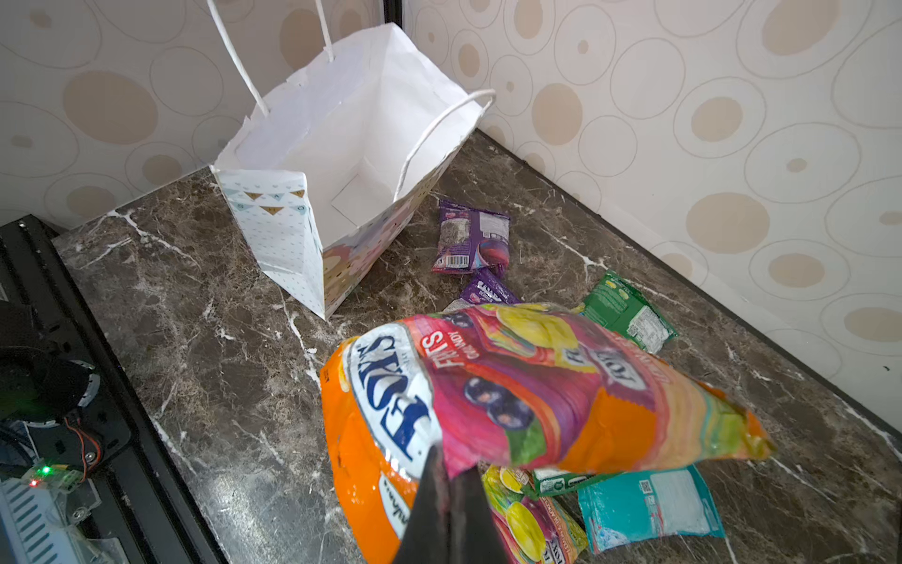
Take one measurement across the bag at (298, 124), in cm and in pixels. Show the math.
True span ~ 19.1 cm
Edges: (234, 216), (366, 28)
Span in pixels = sqrt((366 - 234)**2 + (216 - 28)**2) = 230 px
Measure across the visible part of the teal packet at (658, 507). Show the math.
True span ~ 15.4 cm
Edges: (583, 517), (712, 500)
Span in pixels = sqrt((712 - 583)**2 + (517 - 500)**2) = 130 px
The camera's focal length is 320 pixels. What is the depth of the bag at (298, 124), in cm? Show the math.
Distance from the camera = focal length * true span / span in pixels = 320 * 19.1 / 230 = 26.6 cm
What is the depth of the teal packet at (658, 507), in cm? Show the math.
Distance from the camera = focal length * true span / span in pixels = 320 * 15.4 / 130 = 37.9 cm
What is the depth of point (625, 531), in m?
0.348
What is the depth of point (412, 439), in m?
0.083
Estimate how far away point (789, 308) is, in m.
0.508
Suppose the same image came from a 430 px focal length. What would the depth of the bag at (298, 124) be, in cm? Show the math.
Distance from the camera = focal length * true span / span in pixels = 430 * 19.1 / 230 = 35.7 cm
